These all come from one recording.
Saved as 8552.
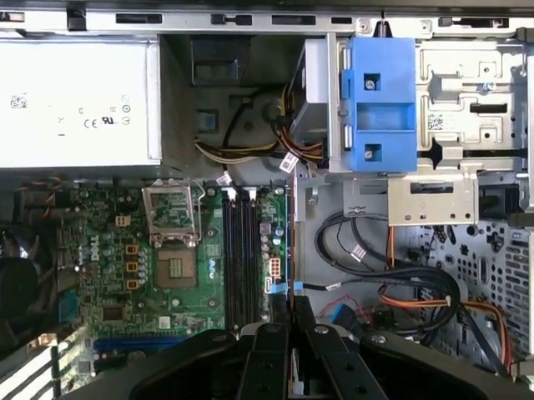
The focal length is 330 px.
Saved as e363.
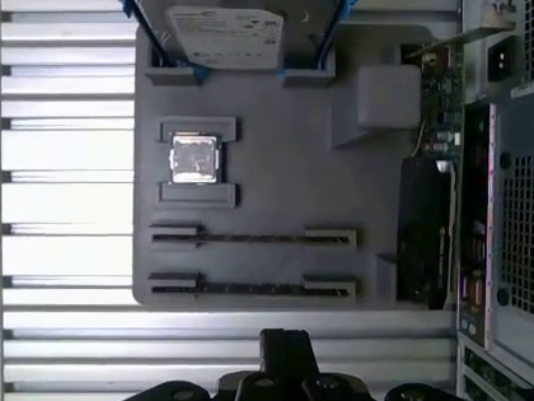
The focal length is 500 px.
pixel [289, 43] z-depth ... 0.30 meters
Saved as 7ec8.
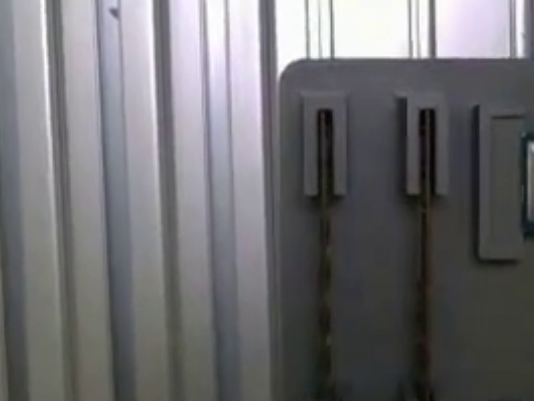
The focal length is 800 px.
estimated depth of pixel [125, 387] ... 0.32 meters
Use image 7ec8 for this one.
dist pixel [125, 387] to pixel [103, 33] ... 0.14 meters
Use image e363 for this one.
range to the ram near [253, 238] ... 0.36 meters
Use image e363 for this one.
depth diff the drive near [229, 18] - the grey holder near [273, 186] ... -0.11 meters
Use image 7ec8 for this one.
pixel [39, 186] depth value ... 0.31 meters
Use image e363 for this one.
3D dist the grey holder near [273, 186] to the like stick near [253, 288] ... 0.07 meters
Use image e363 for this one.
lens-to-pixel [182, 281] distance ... 0.34 meters
